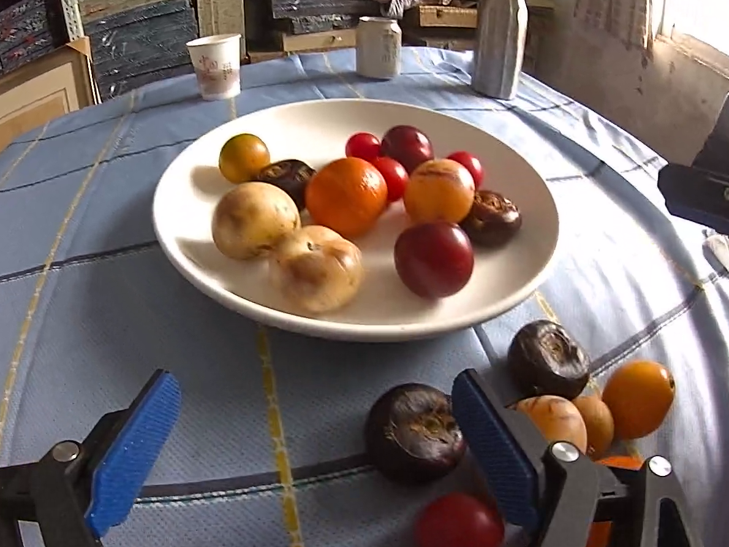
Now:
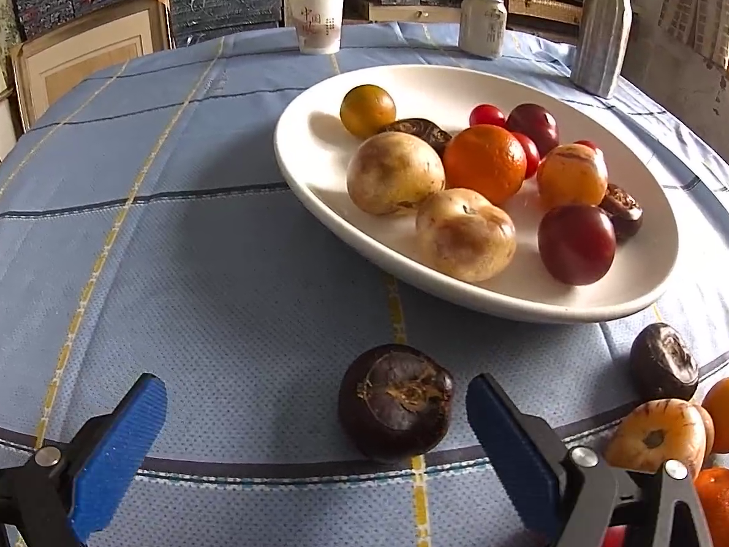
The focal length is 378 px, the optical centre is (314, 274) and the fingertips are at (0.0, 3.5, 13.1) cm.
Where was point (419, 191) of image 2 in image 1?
[270, 235]
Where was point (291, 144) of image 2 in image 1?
[168, 203]
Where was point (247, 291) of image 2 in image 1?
[140, 341]
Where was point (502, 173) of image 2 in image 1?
[356, 203]
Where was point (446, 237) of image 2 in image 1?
[289, 275]
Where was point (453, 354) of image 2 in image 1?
[316, 379]
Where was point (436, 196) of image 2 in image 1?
[285, 237]
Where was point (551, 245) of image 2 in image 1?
[405, 265]
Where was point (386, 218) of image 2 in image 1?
[252, 261]
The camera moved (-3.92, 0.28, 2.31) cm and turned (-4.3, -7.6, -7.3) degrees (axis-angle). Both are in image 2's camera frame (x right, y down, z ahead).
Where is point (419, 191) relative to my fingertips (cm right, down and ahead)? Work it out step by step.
Match in image 1: (270, 235)
Lens distortion: small
With the camera's turn undone = (270, 235) rotated by (4.3, 7.6, 7.3) degrees = (327, 204)
Parallax in x = 327 - 419 = -92 px
Pixels from centre = 327 - 314 = 13 px
Depth = (focal length × move right - pixels from centre × move ahead) / parallax = (378 × (-3.92) - 13 × 2.31) / (-92) = (-1481.76 - 30.03) / (-92) = -1511.79 / (-92) = 16.4 cm
Right of the camera ≈ 4.7 cm
Down from the camera ≈ -3.7 cm
Offset = (right, down, depth) - fingertips = (4.7, -3.7, 16.4) - (0.0, 3.5, 13.1) = (4.7, -7.2, 3.3) cm
Between the fingers? no
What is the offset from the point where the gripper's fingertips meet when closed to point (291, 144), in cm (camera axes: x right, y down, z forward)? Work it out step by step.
Match in image 1: (168, 203)
Lens distortion: too large to triangulate
Depth by eye ≈ 19.4 cm
Right of the camera ≈ -1.3 cm
Down from the camera ≈ -6.9 cm
Offset = (right, down, depth) - fingertips = (-1.3, -6.9, 19.4) - (0.0, 3.5, 13.1) = (-1.3, -10.4, 6.3) cm
Between the fingers? no
